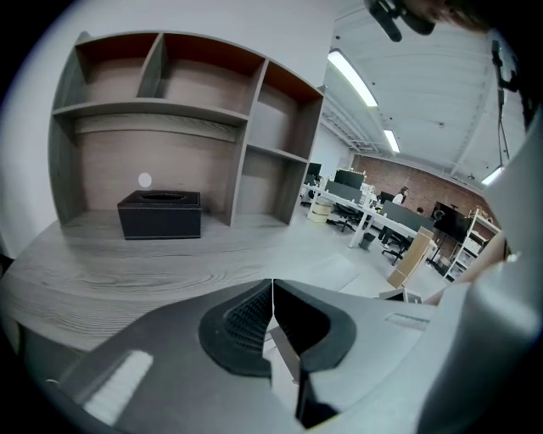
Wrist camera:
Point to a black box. (x=159, y=214)
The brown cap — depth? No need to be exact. not in the image
